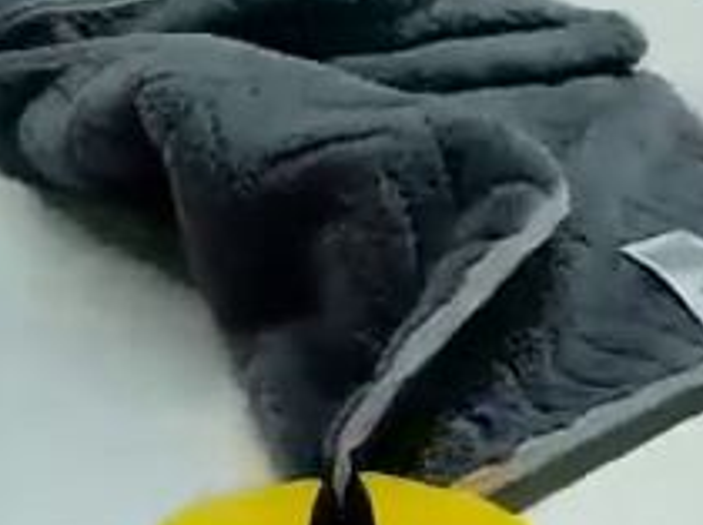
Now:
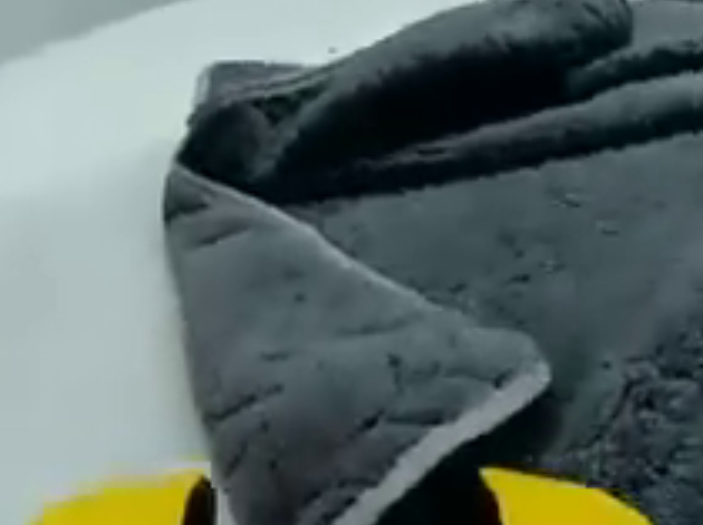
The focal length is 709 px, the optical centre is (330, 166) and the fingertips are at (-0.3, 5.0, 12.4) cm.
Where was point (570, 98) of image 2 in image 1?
[398, 44]
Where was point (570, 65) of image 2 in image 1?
[400, 13]
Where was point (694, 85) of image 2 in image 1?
[506, 46]
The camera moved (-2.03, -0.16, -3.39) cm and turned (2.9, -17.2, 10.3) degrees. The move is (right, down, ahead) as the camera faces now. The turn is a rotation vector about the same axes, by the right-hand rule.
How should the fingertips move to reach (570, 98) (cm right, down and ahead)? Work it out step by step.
In image 1: (398, 44)
Lens distortion: too large to triangulate
Estimated depth ≈ 30.1 cm
Right of the camera ≈ 10.6 cm
Down from the camera ≈ -3.0 cm
From the fingertips = (right, down, depth) - fingertips = (10.6, -3.0, 30.1) - (-0.3, 5.0, 12.4) = (10.9, -8.0, 17.7) cm
Between the fingers? no
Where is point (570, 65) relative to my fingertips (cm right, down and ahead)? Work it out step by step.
In image 1: (400, 13)
Lens distortion: too large to triangulate
Estimated depth ≈ 30.3 cm
Right of the camera ≈ 10.8 cm
Down from the camera ≈ -4.5 cm
From the fingertips = (right, down, depth) - fingertips = (10.8, -4.5, 30.3) - (-0.3, 5.0, 12.4) = (11.1, -9.5, 17.9) cm
Between the fingers? no
